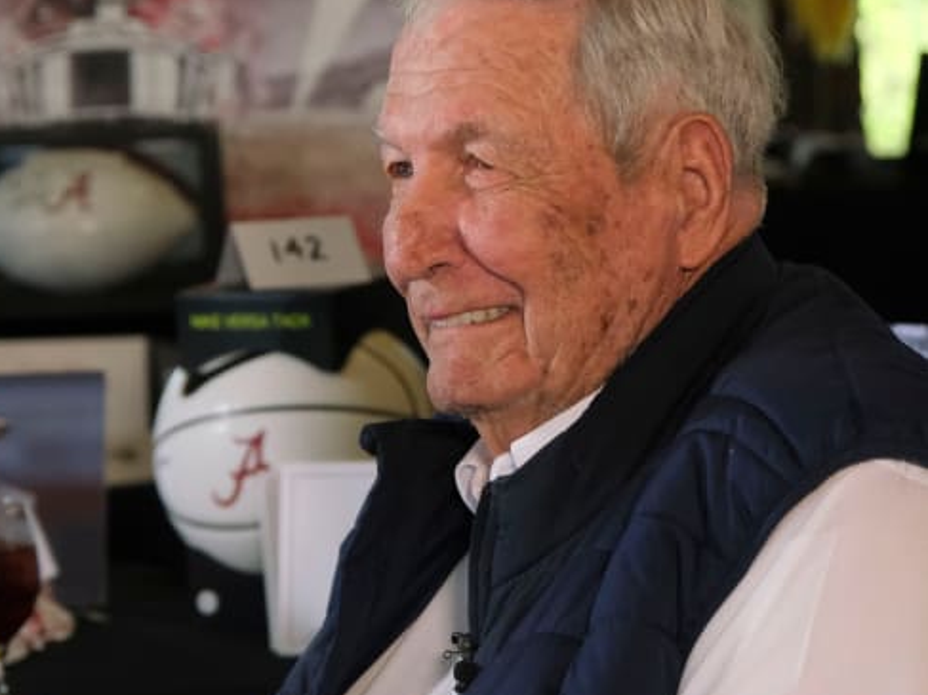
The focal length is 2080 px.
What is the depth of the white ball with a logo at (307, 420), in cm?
199.7
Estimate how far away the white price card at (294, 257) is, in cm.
217.6
